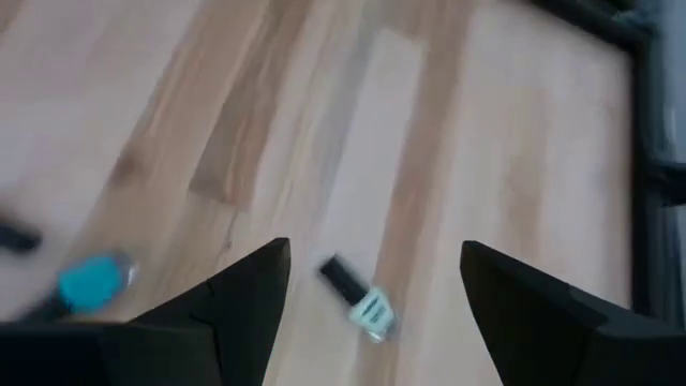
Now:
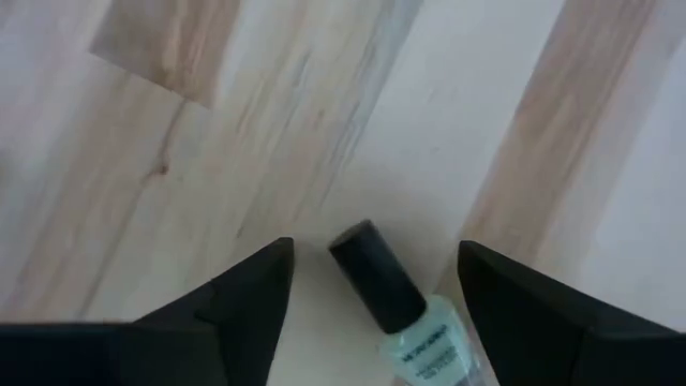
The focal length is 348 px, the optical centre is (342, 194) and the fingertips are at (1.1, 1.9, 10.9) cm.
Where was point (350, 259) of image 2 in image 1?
[331, 272]
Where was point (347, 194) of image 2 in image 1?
[323, 247]
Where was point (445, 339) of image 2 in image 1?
[379, 302]
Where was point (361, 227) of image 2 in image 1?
[333, 258]
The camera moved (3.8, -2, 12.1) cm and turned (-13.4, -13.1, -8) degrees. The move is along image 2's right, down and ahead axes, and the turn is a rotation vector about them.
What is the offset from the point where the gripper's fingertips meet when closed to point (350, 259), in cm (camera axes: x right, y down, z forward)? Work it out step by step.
Same point in image 1: (331, 272)
Lens distortion: small
With the camera's turn undone = (331, 272) rotated by (13.4, 13.1, 8) degrees = (406, 193)
Shift in y = 193 - 259 = -66 px
Pixels from centre = 193 - 194 = -1 px
Depth = (focal length * move down - pixels from centre * move ahead) / shift = (348 * (-2) - (-1) * 12.1) / (-66) = (-696 - (-12.1)) / (-66) = -683.9 / (-66) = 10.4 cm
Right of the camera = (x - centre x) * depth / focal length = (350 - 342) * 10.4 / 348 = 0.2 cm
Down from the camera = (y - centre y) * depth / focal length = (259 - 194) * 10.4 / 348 = 1.9 cm
From the fingertips = (right, down, depth) - fingertips = (0.2, 1.9, 10.4) - (1.1, 1.9, 10.9) = (-0.9, 0.0, -0.5) cm
Between the fingers? yes
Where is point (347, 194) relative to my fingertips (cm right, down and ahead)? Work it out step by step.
Same point in image 1: (323, 247)
Lens distortion: small
With the camera's turn undone = (323, 247) rotated by (13.4, 13.1, 8) degrees = (402, 168)
Shift in x = 402 - 347 = 55 px
Pixels from centre = 402 - 342 = 60 px
Depth = (focal length * move right - pixels from centre * move ahead) / shift = (348 * 3.8 - 60 * 12.1) / 55 = (1322.4 - 726) / 55 = 596.4 / 55 = 10.8 cm
Right of the camera = (x - centre x) * depth / focal length = (347 - 342) * 10.8 / 348 = 0.2 cm
Down from the camera = (y - centre y) * depth / focal length = (194 - 194) * 10.8 / 348 = 0.0 cm
From the fingertips = (right, down, depth) - fingertips = (0.2, 0.0, 10.8) - (1.1, 1.9, 10.9) = (-0.9, -1.9, -0.1) cm
Between the fingers? maybe
